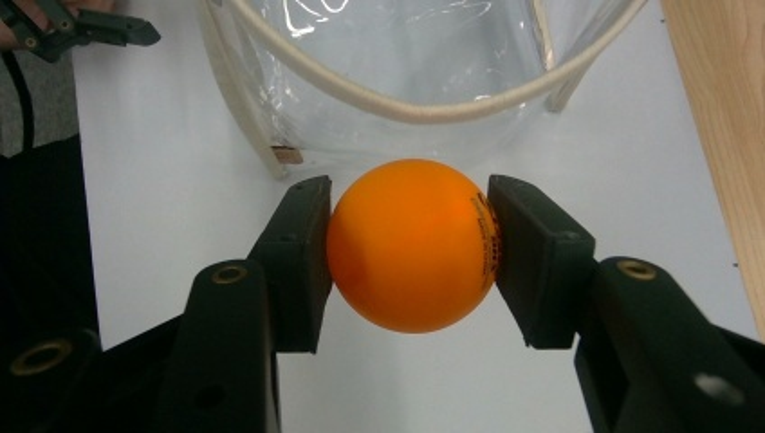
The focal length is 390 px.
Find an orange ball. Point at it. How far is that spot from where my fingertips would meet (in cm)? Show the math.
Where the fingertips would meet: pixel (412, 239), depth ≈ 11.2 cm
Orange ball: pixel (412, 231), depth ≈ 8.6 cm
Ahead = object depth - fingertip depth = 8.6 - 11.2 = -2.6 cm
Right of the fingertips ≈ -0.2 cm
Down from the fingertips ≈ -0.3 cm
Distance = √(ahead² + right² + down²) = √((-2.6)² + (-0.2)² + (-0.3)²) = 2.6 cm
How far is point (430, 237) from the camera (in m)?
0.085
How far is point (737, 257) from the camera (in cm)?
29.6
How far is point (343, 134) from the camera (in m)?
0.319
